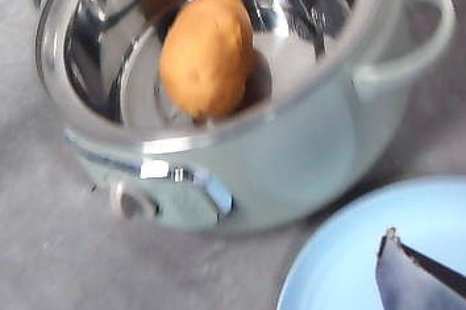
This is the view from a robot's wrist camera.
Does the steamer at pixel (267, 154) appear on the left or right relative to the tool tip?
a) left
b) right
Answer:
b
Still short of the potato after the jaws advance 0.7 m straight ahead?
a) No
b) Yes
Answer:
a
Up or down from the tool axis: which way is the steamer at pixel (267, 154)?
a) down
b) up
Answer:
a
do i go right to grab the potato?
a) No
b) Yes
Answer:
b
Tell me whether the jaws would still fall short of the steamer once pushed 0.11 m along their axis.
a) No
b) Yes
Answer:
b
